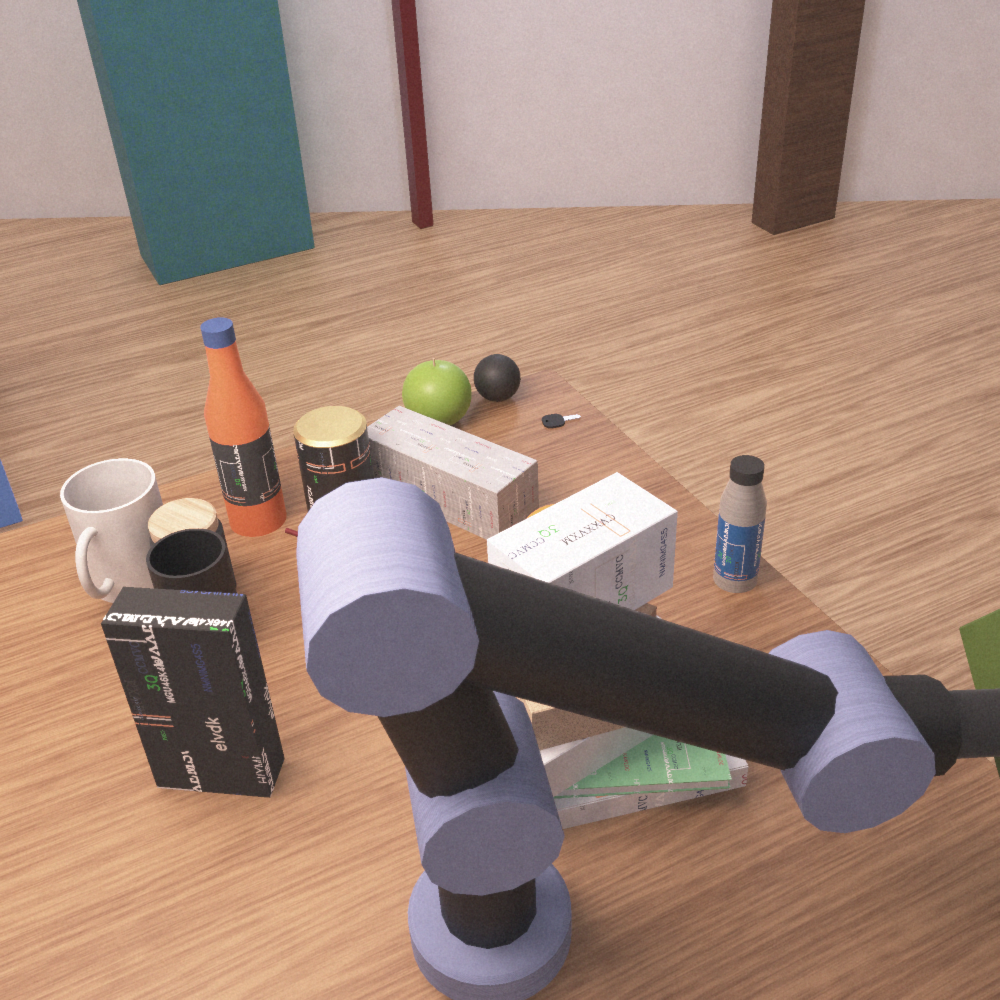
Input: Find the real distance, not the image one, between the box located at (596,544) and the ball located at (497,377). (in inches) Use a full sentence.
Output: A string stretched from the box located at (596,544) to the ball located at (497,377) would measure 22.9 in.
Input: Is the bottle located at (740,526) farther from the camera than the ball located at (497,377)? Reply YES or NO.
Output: NO
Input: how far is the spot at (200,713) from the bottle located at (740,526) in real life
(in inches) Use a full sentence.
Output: In the real scene, the bottle located at (740,526) and the spot at (200,713) are separated by 19.6 in, point to point.
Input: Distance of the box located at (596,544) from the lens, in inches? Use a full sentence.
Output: The camera is separated from the box located at (596,544) by 30.9 in.
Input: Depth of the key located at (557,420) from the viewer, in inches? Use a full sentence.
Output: The camera is separated from the key located at (557,420) by 52.4 in.
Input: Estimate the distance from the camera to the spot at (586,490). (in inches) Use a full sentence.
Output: The spot at (586,490) has a depth from the camera of 32.9 in.
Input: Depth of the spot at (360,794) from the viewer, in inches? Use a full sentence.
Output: From where the picture was taken, the spot at (360,794) is about 35.9 in away.
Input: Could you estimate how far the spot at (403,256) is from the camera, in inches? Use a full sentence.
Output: Relative to the camera, the spot at (403,256) sits at a depth of 130.8 in.
